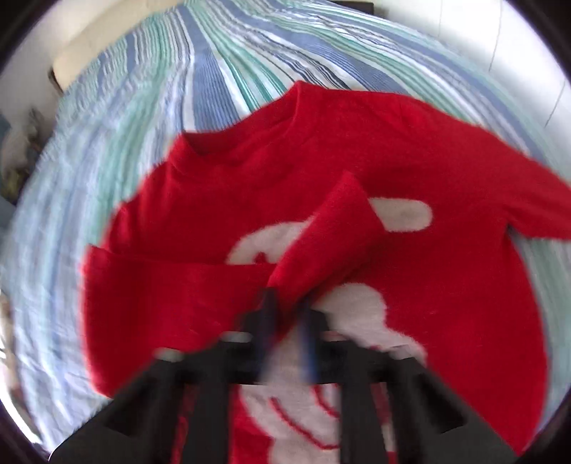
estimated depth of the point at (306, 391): 0.089 m
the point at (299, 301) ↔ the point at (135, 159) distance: 0.211 m
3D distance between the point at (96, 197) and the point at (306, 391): 0.266 m
